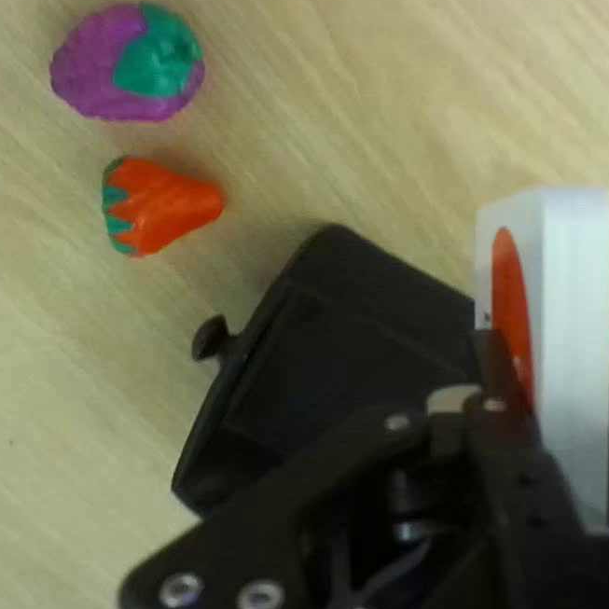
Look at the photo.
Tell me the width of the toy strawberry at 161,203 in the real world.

Width-wise, the toy strawberry at 161,203 comes in at 4.5 cm.

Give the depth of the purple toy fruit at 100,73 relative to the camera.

The distance from the camera to the purple toy fruit at 100,73 comes out to 26.5 cm.

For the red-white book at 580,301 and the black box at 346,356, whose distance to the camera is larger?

Comparing the red-white book at 580,301 with the black box at 346,356, the object at greater depth is the black box.

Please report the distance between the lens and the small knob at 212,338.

As far as I can tell, the small knob at 212,338 is 33.1 cm from the camera.

